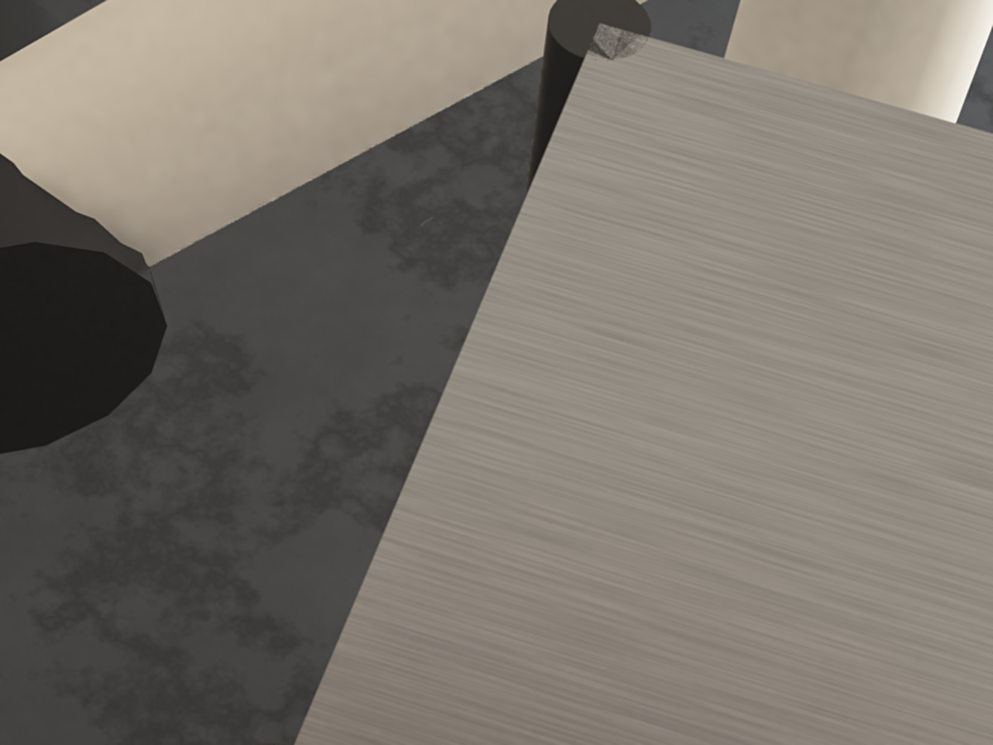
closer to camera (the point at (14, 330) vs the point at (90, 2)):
point at (14, 330)
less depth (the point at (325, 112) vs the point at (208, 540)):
point at (325, 112)
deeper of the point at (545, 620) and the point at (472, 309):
point at (472, 309)
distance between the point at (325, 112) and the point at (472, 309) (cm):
66.6
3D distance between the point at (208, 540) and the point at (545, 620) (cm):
91.4
